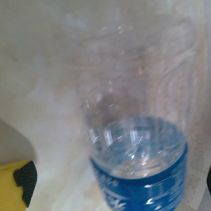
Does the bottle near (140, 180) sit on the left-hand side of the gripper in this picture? no
